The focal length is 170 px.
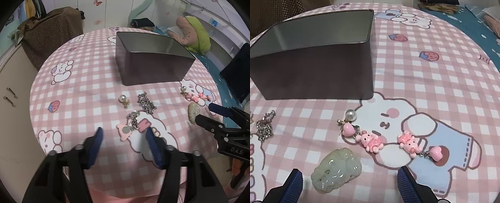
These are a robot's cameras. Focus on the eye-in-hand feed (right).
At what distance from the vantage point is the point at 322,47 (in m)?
0.133

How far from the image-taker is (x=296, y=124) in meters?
0.162

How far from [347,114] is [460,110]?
12.2 cm

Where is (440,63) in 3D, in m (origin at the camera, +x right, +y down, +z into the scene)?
(0.094, -0.056, 0.227)

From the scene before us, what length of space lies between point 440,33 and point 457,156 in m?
0.248

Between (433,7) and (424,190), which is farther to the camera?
(433,7)

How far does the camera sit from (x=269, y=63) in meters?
0.143

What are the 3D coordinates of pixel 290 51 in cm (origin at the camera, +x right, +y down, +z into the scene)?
(-7.4, -4.8, 13.4)

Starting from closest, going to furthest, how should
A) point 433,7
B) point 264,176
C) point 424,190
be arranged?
point 424,190, point 264,176, point 433,7

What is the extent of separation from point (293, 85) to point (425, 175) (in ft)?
0.521

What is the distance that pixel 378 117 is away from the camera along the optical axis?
6.54 inches

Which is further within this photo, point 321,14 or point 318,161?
point 321,14

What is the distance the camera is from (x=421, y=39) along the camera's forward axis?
27.2 cm

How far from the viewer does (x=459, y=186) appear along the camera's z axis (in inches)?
4.64

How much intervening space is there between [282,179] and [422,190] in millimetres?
117

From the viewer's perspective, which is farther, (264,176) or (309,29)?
(309,29)

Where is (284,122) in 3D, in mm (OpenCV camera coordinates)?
(-98, 20, 164)

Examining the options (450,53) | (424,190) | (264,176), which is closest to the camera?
(424,190)

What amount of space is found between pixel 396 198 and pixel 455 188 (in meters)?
0.053

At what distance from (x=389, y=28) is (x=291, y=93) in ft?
0.718

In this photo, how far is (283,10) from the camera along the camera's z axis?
2.254 ft

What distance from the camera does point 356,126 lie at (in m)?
0.155

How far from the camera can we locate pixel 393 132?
15.4cm
